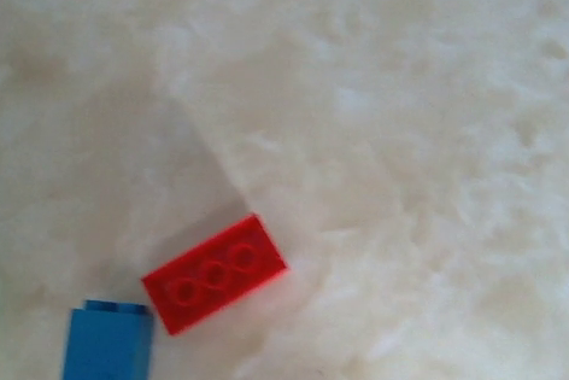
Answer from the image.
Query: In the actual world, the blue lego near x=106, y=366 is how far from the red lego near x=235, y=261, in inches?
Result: 3.0 in
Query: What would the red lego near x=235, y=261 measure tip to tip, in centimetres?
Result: 6.3 cm
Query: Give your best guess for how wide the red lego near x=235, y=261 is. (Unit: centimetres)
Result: 3.0 cm
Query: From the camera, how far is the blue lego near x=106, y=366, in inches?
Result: 8.3 in
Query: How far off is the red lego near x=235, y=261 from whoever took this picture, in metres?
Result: 0.226 m
